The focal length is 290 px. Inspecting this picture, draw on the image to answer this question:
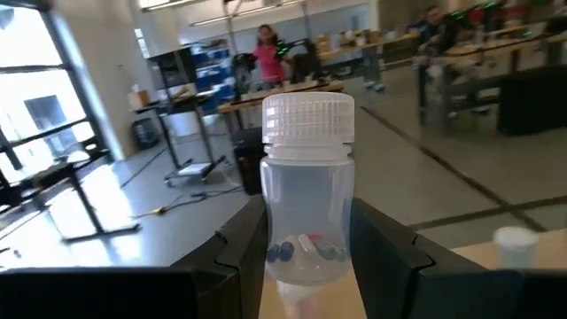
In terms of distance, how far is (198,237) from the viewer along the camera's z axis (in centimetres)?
229.9

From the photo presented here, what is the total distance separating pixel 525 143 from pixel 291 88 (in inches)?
88.76

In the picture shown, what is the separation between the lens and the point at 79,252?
2441 millimetres

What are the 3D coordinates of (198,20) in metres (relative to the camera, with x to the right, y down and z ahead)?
(-1.306, -2.133, 4.313)

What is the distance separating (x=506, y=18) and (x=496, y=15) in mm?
97

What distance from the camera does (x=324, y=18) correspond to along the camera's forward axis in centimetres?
490.2

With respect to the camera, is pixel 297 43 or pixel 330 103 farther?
pixel 297 43

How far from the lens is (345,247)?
97 mm

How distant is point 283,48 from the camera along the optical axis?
11.000 feet

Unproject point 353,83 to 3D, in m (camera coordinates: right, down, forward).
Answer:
(1.301, -1.481, 5.434)

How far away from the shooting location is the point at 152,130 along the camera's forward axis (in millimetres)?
5032

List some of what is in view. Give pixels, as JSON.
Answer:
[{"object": "clear white-capped bottle", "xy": [308, 213]}]

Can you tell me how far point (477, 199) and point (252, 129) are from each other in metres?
2.066

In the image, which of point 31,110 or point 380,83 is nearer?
point 31,110

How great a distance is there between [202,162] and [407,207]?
8.251 ft

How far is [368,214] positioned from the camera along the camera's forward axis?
89 millimetres

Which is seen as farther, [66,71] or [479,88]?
[66,71]

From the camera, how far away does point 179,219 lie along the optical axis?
8.668 ft
